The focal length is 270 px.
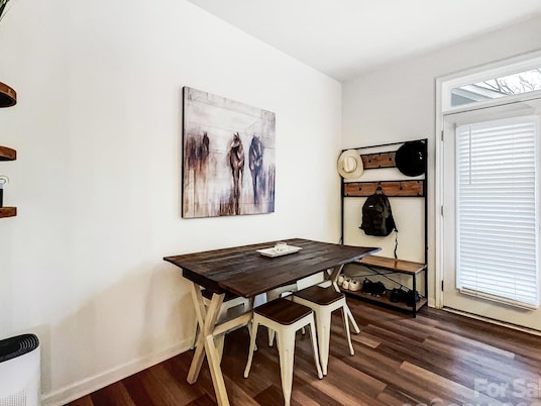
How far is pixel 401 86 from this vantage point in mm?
3236

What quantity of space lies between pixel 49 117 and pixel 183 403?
1.83 metres

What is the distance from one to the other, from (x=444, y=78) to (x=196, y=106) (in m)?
2.60

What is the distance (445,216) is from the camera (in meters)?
2.99

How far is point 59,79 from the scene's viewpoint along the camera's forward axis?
149 centimetres

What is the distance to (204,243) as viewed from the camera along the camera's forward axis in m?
2.23

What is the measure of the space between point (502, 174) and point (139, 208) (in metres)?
3.17

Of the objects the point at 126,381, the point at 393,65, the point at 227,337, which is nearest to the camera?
the point at 126,381

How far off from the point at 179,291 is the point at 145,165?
988 mm

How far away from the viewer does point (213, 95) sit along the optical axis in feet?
7.31

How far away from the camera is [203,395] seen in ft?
5.48

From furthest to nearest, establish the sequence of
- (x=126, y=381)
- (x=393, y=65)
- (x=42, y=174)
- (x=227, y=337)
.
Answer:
(x=393, y=65)
(x=227, y=337)
(x=126, y=381)
(x=42, y=174)

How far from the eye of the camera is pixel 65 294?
1.54 m

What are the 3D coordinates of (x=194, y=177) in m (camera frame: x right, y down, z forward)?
(-0.61, -0.21, 2.11)

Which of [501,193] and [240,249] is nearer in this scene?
[240,249]

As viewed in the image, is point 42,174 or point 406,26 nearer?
point 42,174

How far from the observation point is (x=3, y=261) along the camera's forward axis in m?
1.34

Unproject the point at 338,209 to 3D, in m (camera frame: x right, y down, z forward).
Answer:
(0.91, 0.08, 3.74)

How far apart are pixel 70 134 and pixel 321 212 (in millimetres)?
2712

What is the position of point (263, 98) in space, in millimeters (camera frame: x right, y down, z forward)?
(-76, -1051, 2698)

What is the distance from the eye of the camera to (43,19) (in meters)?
1.43

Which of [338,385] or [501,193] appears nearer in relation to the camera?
[338,385]

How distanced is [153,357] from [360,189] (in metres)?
2.88
